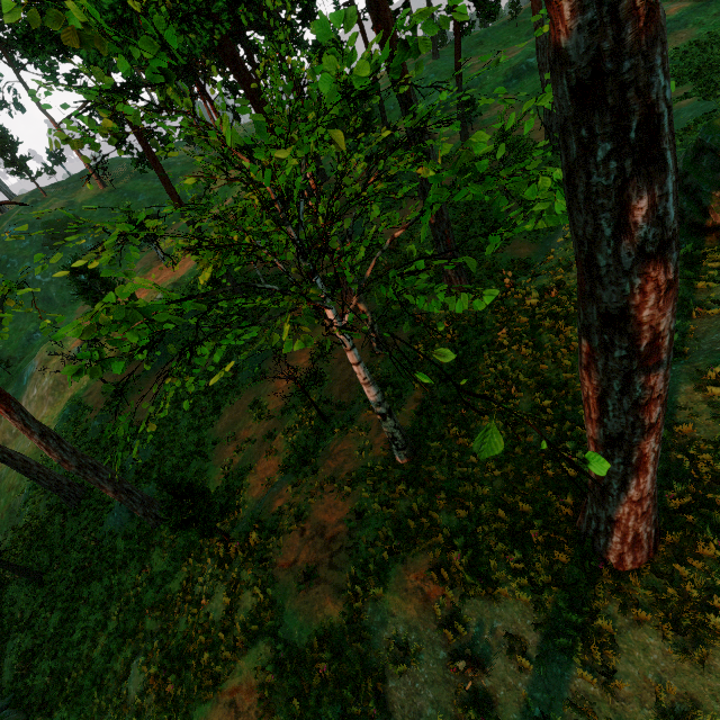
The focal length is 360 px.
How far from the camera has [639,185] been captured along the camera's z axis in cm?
289

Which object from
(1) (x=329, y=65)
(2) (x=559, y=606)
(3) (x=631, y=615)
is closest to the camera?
(1) (x=329, y=65)

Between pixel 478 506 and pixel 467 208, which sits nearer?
pixel 478 506

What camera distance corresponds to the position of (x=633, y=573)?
643cm

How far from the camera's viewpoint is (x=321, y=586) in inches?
374

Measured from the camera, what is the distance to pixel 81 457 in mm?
13969

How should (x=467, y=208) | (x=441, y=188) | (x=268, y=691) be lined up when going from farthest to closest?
(x=467, y=208) > (x=268, y=691) > (x=441, y=188)

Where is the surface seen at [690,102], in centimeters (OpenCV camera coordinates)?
(1647, -1282, 1795)

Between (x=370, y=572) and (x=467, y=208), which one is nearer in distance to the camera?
(x=370, y=572)

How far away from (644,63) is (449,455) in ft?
31.1

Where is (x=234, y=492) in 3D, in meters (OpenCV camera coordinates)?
(-5.34, 5.63, 15.34)

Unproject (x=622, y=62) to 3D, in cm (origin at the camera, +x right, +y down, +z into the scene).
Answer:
(183, -207, 251)

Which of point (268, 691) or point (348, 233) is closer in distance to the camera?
point (268, 691)

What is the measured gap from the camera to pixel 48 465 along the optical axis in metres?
27.8

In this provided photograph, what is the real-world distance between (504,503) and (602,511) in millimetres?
2653

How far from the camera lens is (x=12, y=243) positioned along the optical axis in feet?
183

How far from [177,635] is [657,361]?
1445 cm

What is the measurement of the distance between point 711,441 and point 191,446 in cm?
1974

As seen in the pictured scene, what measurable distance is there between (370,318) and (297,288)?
25.6 ft

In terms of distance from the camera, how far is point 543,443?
3072 millimetres

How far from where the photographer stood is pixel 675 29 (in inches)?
1030

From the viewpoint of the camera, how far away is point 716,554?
19.5 feet

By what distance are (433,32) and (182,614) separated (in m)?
15.8
